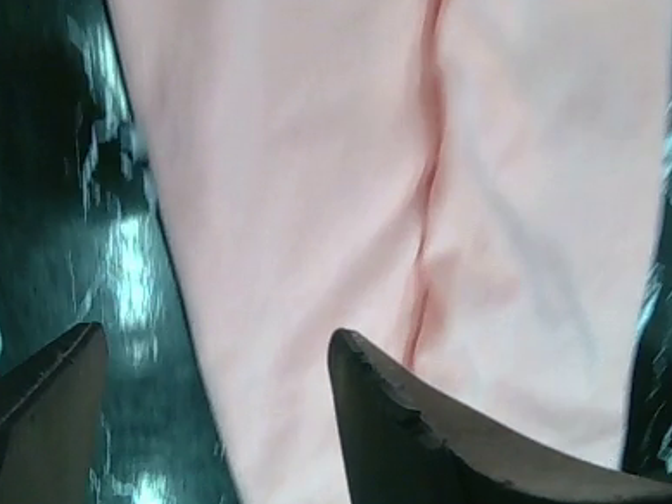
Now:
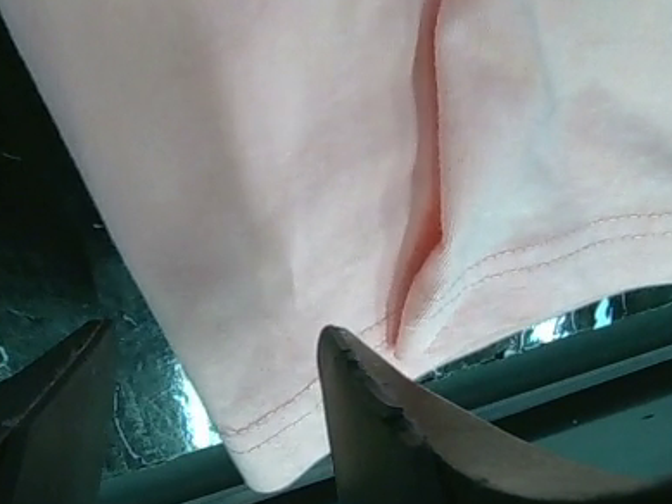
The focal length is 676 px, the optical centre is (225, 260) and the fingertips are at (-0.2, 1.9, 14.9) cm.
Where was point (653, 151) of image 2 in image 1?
[539, 411]
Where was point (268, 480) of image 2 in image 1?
out of view
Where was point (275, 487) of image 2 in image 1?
out of view
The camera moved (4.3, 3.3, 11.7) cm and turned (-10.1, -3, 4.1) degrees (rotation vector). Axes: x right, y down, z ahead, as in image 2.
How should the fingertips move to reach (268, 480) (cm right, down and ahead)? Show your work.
Same point in image 1: out of view, so can't triangulate
Depth ≈ 18.0 cm
Right of the camera = (x - centre x) * depth / focal length = (268 - 225) * 18.0 / 676 = 1.1 cm
Down from the camera = (y - centre y) * depth / focal length = (480 - 260) * 18.0 / 676 = 5.9 cm
From the fingertips = (right, down, depth) - fingertips = (1.1, 5.9, 18.0) - (-0.2, 1.9, 14.9) = (1.3, 4.0, 3.1) cm
If I closed now, would that point be between the fingertips? no
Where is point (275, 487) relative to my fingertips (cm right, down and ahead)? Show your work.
Same point in image 1: out of view, so can't triangulate
Depth ≈ 18.2 cm
Right of the camera = (x - centre x) * depth / focal length = (275 - 225) * 18.2 / 676 = 1.3 cm
Down from the camera = (y - centre y) * depth / focal length = (487 - 260) * 18.2 / 676 = 6.1 cm
From the fingertips = (right, down, depth) - fingertips = (1.3, 6.1, 18.2) - (-0.2, 1.9, 14.9) = (1.5, 4.2, 3.3) cm
If I closed now, would that point be between the fingertips? no
